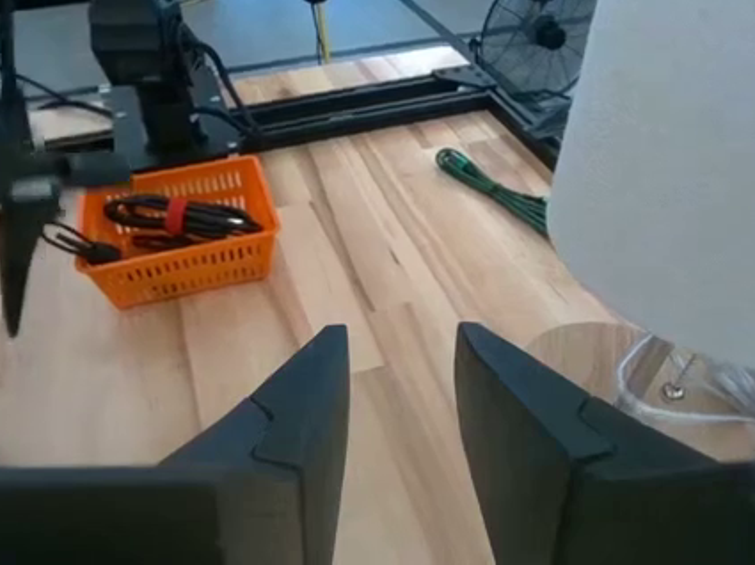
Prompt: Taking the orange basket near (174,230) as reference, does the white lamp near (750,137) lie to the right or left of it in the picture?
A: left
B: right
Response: B

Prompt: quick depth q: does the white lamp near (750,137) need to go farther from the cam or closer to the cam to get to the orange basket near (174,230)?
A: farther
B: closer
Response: A

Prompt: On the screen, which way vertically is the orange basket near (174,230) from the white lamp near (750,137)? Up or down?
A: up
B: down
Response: B

